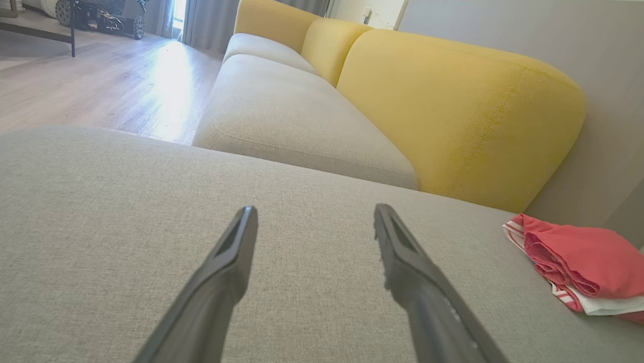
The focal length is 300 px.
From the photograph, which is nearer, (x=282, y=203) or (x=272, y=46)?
(x=282, y=203)

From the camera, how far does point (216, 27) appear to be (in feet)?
10.65

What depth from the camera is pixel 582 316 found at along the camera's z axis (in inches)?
13.82

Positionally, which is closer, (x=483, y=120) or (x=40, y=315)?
(x=40, y=315)

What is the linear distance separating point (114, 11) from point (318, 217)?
10.742 feet

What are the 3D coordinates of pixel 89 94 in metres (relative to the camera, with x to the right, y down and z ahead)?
(-1.091, -0.407, 1.336)

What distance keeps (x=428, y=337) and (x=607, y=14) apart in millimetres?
1094

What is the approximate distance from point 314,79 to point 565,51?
944mm

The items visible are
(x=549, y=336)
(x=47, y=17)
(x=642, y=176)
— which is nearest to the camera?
(x=549, y=336)

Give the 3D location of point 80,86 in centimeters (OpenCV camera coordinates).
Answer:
(-117.6, -46.1, 138.1)

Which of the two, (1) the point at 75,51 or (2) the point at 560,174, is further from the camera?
(1) the point at 75,51

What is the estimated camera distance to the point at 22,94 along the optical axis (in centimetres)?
114.2

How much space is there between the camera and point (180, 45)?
299.5 centimetres

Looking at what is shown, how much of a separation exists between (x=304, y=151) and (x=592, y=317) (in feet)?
1.77

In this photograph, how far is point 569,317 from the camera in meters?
0.34

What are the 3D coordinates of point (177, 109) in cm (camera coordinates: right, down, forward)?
(-75.8, -37.7, 152.8)

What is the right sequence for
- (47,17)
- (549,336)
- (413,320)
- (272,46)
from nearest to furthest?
1. (413,320)
2. (549,336)
3. (272,46)
4. (47,17)

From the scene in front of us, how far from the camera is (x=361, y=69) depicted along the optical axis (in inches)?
54.64

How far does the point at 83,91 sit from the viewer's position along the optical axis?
4.459 feet

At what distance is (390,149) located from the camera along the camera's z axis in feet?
2.75

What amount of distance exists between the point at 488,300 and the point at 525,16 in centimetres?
108.7

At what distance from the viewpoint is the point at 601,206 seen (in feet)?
2.28

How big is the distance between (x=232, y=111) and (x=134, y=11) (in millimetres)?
2851
